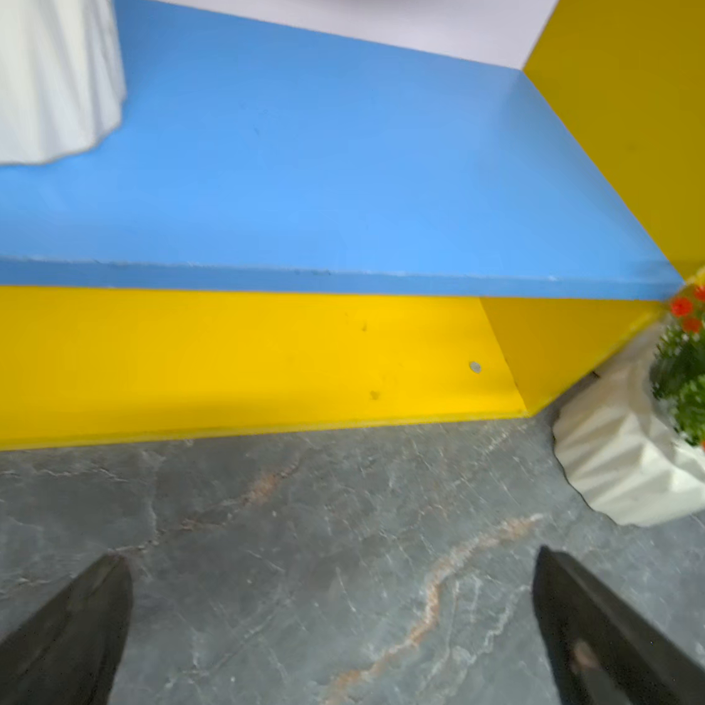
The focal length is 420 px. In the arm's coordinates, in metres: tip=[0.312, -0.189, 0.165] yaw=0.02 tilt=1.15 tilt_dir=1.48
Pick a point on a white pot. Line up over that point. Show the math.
White pot: at (642, 477)
Going straight down, the gripper lands at: (250, 641)
Error right in the picture ≈ 0.225 m
Error up in the picture ≈ 0.078 m
Picture right, in the arm's axes = (cos(yaw), sin(yaw)) = (cos(0.02), sin(0.02)) = (1.000, 0.020)
Picture up, in the arm's axes = (-sin(yaw), cos(yaw)) = (-0.020, 1.000)
Move = error right · picture right + error up · picture up = 0.225 · (1.000, 0.020) + 0.078 · (-0.020, 1.000) = (0.223, 0.083) m
New position = tip + move = (0.312, -0.189) + (0.223, 0.083) = (0.535, -0.106) m
Length of the move = √(0.223² + 0.083²) = 0.238 m
Lined up before the move (within 0.02 m)? 0.238 ≥ 0.02, so no
